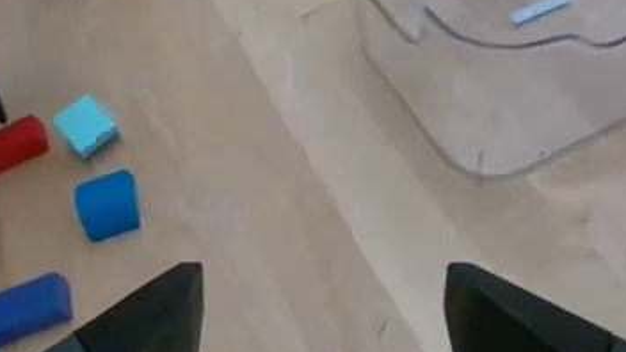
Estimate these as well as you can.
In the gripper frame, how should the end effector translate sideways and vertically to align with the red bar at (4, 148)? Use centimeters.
Move the gripper 19 centimeters left and 5 centimeters down.
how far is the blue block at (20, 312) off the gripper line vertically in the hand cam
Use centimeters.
Looks like 12 centimeters down.
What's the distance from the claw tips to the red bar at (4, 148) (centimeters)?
33 centimeters in a straight line.
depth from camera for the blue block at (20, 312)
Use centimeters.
31 centimeters or so.
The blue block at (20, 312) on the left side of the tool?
yes
